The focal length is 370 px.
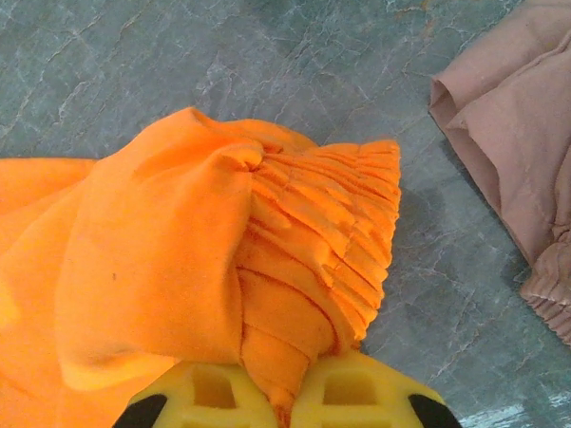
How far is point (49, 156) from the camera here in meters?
0.307

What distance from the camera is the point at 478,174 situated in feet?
0.629

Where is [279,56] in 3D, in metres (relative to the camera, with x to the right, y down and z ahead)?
(-0.004, -0.102, 0.241)

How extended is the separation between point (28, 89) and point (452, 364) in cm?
38.4

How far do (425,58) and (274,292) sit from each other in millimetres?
188

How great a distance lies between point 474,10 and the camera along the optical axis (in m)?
0.203

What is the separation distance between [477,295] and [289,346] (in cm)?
16.6

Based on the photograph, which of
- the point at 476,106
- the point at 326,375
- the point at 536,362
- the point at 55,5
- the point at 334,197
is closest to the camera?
the point at 326,375

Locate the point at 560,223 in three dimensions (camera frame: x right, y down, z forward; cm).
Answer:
(13.4, 0.5, 17.9)

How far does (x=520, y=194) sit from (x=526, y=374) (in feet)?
0.319

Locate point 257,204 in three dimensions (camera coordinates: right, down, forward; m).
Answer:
(-0.006, -0.002, 0.087)

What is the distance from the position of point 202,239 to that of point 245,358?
2.6cm

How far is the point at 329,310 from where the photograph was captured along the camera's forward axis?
0.081 metres

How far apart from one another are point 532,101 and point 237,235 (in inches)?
6.36

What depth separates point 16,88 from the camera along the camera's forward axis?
0.320 m

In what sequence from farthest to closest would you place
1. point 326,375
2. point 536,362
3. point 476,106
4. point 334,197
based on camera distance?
point 536,362 → point 476,106 → point 334,197 → point 326,375

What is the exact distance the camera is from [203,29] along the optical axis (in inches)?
10.20

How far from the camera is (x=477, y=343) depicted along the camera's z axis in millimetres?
204

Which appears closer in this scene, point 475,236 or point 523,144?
point 523,144

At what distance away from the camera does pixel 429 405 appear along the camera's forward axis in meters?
0.060

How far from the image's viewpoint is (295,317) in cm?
7.9

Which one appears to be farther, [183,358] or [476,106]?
[476,106]

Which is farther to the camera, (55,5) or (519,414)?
(55,5)
